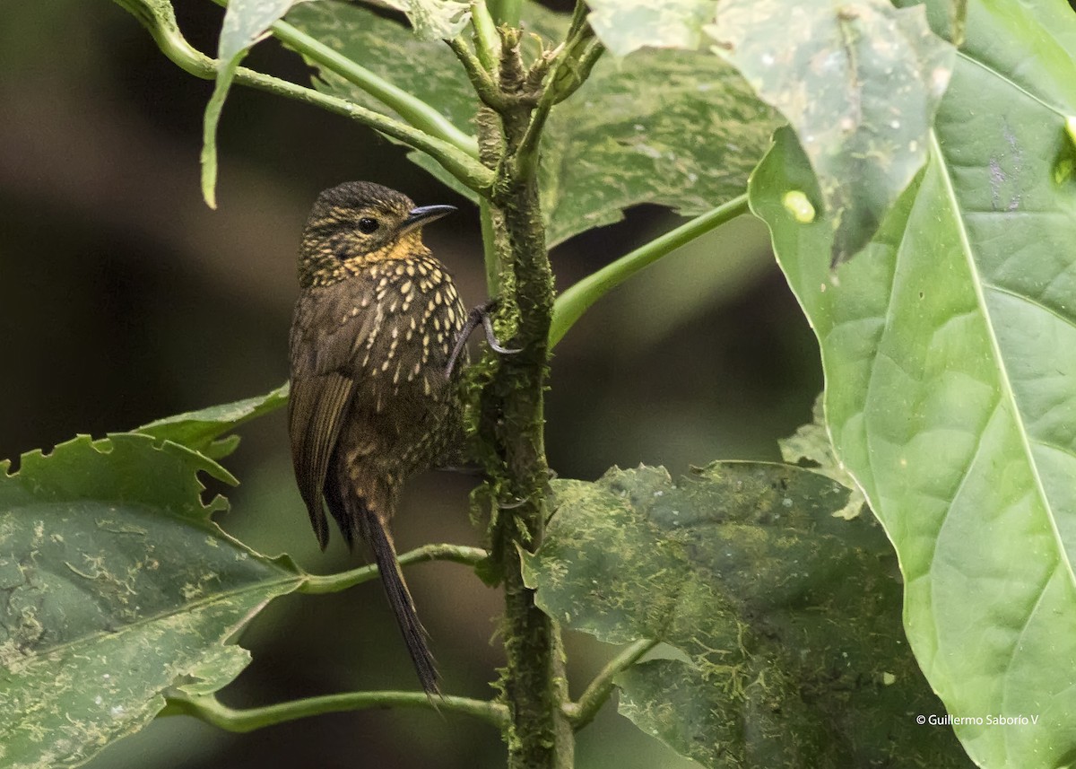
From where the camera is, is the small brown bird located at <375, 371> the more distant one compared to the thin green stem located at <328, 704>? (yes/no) Yes.
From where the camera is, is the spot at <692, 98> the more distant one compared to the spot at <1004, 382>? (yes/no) Yes.
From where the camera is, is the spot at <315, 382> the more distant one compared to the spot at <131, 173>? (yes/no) No.
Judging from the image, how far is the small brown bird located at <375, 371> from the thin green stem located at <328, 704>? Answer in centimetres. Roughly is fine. 11
